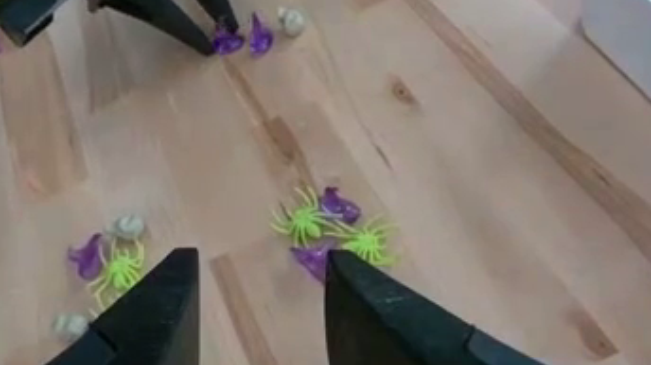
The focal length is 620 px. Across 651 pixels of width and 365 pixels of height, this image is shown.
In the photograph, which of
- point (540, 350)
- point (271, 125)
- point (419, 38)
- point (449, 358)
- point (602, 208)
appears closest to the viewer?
point (449, 358)

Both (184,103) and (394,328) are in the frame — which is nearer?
(394,328)

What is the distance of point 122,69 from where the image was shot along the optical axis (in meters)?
0.371

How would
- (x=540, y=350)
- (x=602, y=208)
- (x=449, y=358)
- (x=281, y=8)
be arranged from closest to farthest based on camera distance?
(x=449, y=358) → (x=540, y=350) → (x=602, y=208) → (x=281, y=8)

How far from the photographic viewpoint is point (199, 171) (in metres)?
0.319

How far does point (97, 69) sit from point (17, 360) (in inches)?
7.43

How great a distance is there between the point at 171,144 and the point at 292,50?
91mm

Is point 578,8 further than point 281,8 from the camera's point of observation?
No

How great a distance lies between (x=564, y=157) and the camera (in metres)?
0.300

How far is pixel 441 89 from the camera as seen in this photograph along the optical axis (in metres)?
0.330

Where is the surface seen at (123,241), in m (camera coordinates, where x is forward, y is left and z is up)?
(0.299, 0.102, -0.030)

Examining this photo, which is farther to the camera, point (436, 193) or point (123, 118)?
point (123, 118)

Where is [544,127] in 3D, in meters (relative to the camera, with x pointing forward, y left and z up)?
(0.310, -0.100, 0.026)

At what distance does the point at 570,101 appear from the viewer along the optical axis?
0.317 metres

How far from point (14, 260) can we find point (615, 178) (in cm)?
29.1

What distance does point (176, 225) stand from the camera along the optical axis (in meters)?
0.302

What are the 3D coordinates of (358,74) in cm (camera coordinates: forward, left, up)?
(34.4, -1.6, 5.9)

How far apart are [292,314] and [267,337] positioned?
0.015 meters

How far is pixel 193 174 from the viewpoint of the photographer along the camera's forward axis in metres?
0.319

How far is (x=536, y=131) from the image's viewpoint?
1.016ft

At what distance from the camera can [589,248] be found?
0.902ft

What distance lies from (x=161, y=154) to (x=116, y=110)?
1.94 inches
